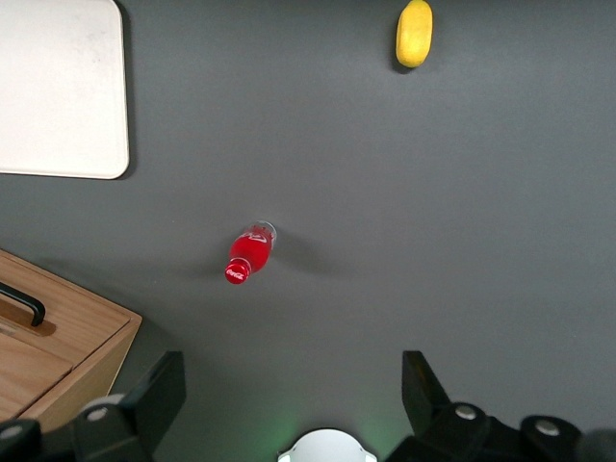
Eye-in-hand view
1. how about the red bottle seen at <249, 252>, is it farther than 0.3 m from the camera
Yes
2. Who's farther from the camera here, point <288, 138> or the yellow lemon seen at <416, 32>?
Point <288, 138>
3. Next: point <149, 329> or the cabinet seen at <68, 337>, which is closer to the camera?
The cabinet seen at <68, 337>
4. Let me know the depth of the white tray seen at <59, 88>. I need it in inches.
Around 22.4 in
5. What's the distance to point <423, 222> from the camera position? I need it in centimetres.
Around 61.8 cm
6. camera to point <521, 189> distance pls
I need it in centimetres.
Around 60.5 cm
